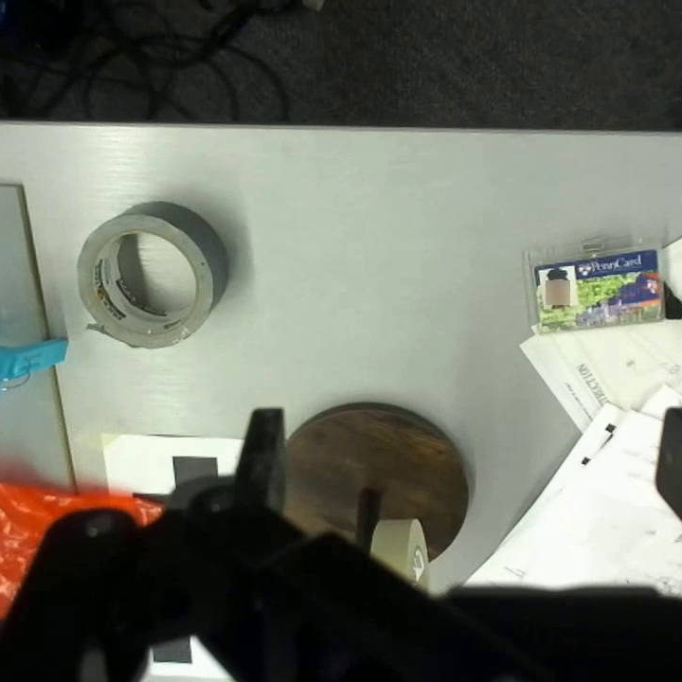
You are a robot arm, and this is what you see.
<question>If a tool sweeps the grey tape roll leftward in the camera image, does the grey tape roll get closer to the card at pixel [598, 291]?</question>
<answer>no</answer>
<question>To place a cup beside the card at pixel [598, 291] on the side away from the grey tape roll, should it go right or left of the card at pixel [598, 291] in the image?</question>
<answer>right</answer>
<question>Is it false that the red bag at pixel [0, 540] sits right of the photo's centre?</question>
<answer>yes</answer>
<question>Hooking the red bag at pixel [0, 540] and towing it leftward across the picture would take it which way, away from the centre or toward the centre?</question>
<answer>away from the centre</answer>
